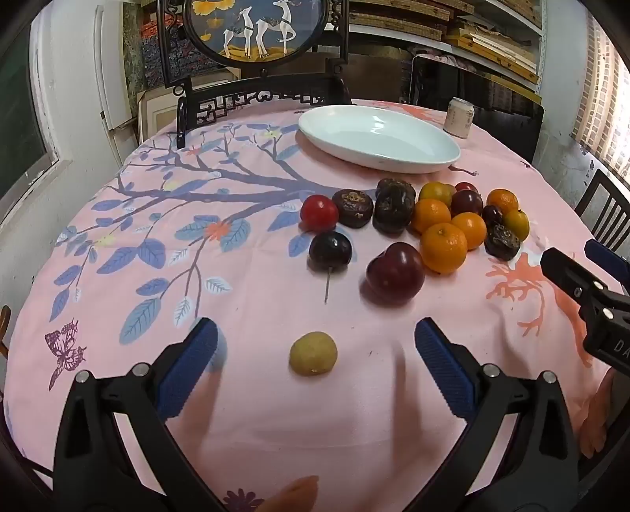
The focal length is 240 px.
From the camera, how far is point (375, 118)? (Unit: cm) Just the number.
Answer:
41
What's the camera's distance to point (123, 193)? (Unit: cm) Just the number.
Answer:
27
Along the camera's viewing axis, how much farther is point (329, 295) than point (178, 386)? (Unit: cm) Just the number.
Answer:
10
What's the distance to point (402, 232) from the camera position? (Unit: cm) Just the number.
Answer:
21
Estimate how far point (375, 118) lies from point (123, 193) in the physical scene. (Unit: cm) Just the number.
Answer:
46
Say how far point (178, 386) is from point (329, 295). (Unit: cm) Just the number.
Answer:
12
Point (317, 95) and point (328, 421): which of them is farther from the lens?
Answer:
point (317, 95)
